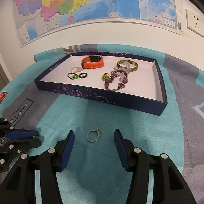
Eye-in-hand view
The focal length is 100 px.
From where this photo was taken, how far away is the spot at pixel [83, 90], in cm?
about 16.4 centimetres
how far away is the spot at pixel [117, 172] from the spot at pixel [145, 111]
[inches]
about 4.0 inches
